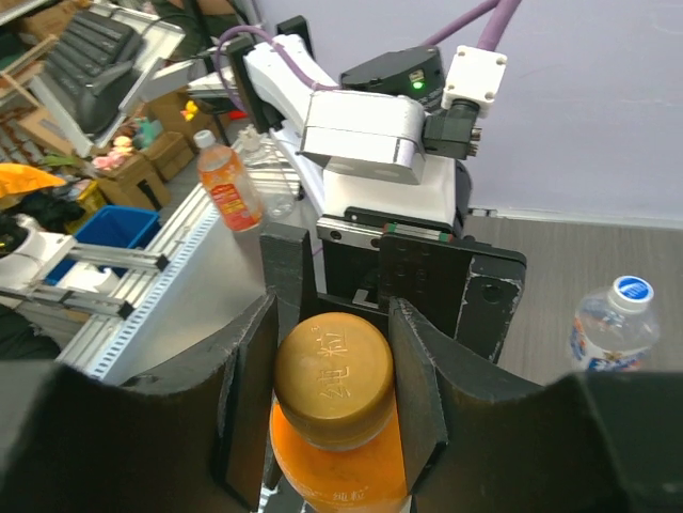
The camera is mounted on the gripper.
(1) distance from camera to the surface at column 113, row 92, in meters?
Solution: 0.50
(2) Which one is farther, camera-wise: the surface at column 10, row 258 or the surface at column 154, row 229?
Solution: surface at column 154, row 229
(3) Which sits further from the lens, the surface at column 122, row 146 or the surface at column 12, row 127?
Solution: surface at column 12, row 127
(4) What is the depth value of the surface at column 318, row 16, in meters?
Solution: 0.64
